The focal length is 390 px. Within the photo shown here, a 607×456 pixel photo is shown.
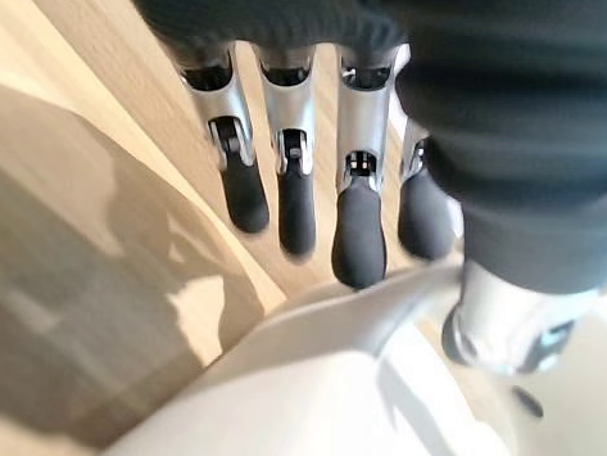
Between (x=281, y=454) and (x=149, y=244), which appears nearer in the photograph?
(x=281, y=454)

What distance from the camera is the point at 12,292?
99mm

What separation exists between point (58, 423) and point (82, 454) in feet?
0.07

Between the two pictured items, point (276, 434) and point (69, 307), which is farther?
point (69, 307)

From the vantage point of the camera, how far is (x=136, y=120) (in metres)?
0.10

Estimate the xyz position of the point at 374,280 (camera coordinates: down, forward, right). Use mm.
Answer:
(12, 85, 16)

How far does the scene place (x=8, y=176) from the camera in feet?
0.25

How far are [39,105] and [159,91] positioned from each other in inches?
1.33

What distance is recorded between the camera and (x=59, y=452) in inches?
3.64

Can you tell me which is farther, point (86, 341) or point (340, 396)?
point (86, 341)

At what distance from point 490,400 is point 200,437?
0.283ft

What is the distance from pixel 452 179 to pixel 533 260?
0.044 feet

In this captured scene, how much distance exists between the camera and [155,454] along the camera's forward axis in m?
0.07

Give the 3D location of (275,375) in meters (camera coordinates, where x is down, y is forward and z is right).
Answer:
(0.031, 0.082, -0.006)

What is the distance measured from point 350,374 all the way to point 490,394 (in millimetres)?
67

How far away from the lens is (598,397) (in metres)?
0.10

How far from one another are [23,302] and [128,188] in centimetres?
3.9

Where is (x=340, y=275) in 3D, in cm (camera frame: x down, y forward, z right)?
(1.1, 9.3, 0.9)

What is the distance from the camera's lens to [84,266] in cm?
11.0

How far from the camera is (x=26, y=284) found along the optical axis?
0.10m

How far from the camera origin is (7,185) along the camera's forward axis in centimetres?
7.7
